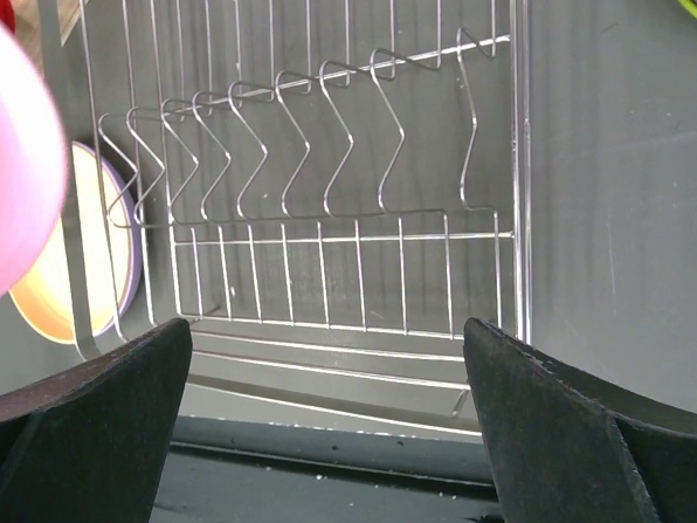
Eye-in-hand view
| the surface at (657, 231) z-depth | 25.4 centimeters |
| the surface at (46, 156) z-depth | 26.3 centimeters |
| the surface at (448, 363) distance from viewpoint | 31.7 centimeters |
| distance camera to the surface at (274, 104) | 35.8 centimeters |
